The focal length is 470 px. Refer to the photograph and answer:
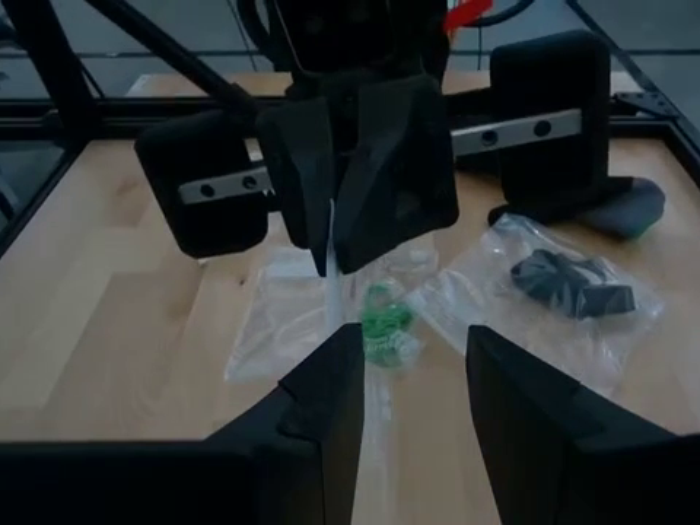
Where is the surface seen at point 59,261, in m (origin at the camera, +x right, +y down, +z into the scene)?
(-0.276, -0.001, 0.457)

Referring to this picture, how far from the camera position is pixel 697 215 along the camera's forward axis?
1.558ft

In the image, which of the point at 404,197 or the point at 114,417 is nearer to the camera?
the point at 404,197

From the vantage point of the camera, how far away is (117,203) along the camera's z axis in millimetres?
516

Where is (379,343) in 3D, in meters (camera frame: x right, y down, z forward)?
(0.024, 0.063, 0.370)

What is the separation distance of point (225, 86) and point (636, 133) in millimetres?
503

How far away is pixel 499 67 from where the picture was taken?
0.177 m

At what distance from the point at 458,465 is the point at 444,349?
91 mm

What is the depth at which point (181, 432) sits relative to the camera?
1.098 feet

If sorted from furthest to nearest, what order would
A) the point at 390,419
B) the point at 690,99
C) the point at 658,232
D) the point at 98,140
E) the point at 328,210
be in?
the point at 690,99 > the point at 98,140 > the point at 658,232 > the point at 390,419 > the point at 328,210

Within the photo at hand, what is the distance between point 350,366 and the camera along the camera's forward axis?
8.2cm

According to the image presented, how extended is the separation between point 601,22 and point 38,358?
3.288m

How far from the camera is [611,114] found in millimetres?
593

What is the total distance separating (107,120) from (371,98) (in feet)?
1.794

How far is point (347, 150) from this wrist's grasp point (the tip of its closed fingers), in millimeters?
100

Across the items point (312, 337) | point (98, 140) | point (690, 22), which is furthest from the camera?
point (690, 22)

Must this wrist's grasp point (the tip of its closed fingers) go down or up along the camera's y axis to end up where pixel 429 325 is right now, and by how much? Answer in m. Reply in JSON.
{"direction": "down", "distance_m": 0.033}

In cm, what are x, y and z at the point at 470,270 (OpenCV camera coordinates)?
(10.9, 0.7, 42.5)

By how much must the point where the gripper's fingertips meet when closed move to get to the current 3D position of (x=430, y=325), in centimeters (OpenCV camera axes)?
(5.2, 3.3, 27.6)

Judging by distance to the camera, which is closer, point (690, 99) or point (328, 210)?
point (328, 210)

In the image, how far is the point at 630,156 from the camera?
54.9 cm

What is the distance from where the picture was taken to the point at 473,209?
1.604ft

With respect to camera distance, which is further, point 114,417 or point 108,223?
point 108,223

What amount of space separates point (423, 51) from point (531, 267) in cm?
25.9

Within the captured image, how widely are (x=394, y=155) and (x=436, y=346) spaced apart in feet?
0.799

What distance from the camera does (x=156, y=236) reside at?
476mm

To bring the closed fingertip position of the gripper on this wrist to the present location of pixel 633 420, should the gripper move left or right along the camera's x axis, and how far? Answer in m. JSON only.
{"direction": "right", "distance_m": 0.023}
